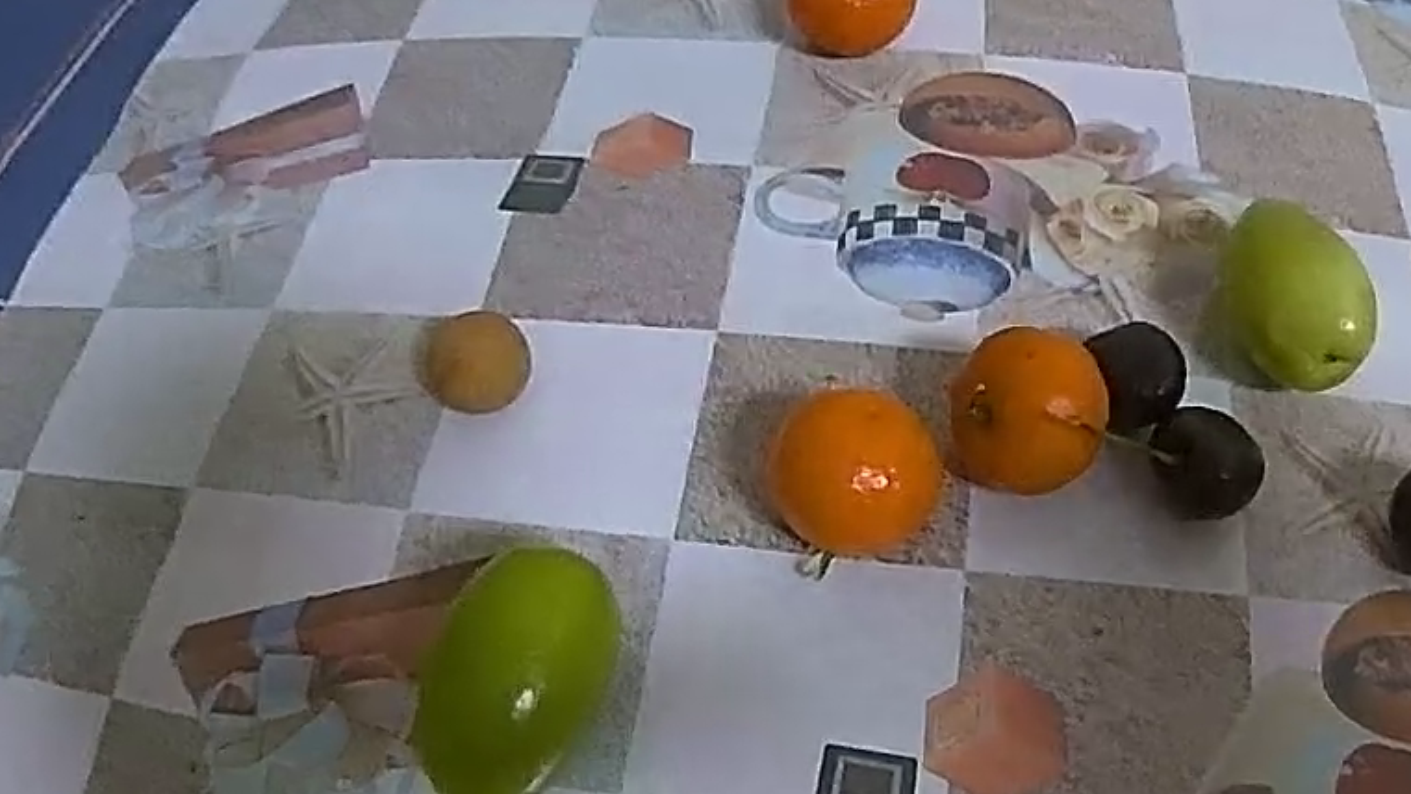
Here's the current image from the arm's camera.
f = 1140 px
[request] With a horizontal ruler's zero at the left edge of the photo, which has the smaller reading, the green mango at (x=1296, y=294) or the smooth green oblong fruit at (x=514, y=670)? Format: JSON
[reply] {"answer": "the smooth green oblong fruit"}
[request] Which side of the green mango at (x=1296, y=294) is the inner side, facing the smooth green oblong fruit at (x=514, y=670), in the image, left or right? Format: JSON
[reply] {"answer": "left"}
